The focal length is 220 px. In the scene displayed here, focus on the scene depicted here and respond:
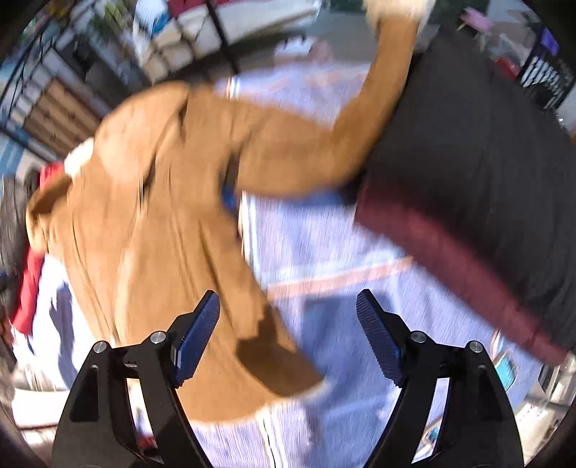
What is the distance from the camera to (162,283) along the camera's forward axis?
19.8 centimetres

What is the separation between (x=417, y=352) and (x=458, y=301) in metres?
0.180

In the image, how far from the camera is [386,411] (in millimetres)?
160

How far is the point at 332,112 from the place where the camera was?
0.258 m

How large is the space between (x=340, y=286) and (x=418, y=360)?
148 millimetres

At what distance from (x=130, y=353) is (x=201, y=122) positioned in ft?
0.891

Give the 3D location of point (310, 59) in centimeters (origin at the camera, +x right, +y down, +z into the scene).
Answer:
(9.2, -67.1, 65.3)

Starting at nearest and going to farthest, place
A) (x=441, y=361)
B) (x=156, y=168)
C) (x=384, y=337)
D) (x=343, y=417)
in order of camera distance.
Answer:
(x=441, y=361)
(x=384, y=337)
(x=343, y=417)
(x=156, y=168)

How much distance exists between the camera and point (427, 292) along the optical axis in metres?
0.189

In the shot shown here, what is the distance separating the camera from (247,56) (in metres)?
1.023

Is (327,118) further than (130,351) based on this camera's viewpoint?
Yes

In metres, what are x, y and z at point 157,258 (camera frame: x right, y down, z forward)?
(-0.134, 0.025, 0.203)

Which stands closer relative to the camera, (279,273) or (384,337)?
(384,337)

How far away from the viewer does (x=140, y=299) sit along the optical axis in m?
0.202

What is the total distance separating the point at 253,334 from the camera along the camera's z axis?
0.190 m

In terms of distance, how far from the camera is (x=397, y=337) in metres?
0.073

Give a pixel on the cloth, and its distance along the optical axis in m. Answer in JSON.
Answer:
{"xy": [342, 234], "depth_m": 0.221}

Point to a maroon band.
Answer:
(444, 253)

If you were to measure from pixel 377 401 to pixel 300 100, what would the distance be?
14.97 inches
